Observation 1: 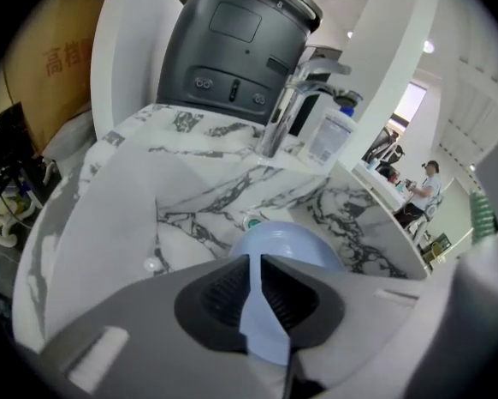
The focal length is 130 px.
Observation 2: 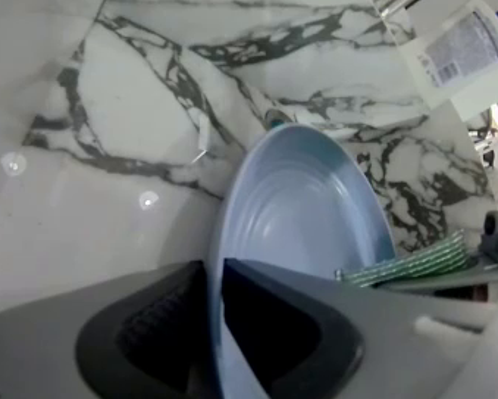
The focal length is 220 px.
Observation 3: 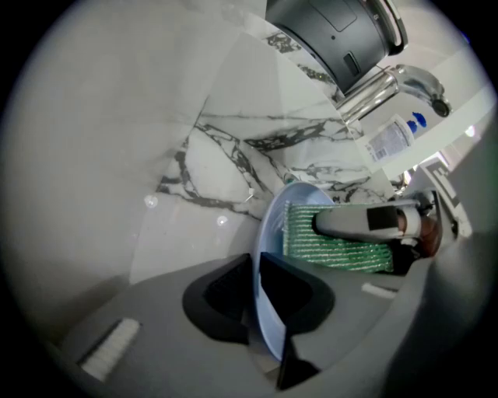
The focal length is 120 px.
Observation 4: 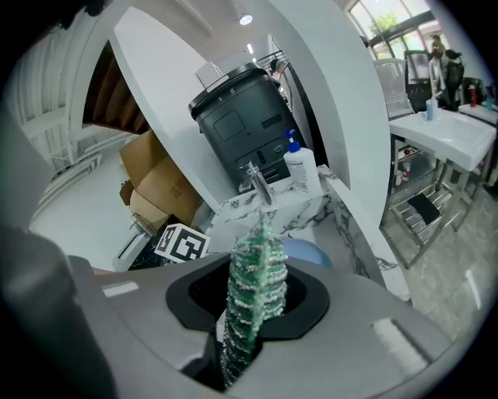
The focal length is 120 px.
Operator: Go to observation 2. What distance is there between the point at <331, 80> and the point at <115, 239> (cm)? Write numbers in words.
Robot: twenty-three centimetres
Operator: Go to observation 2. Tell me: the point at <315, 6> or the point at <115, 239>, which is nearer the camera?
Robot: the point at <115, 239>
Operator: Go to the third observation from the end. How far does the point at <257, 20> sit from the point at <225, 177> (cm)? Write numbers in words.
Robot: twelve centimetres
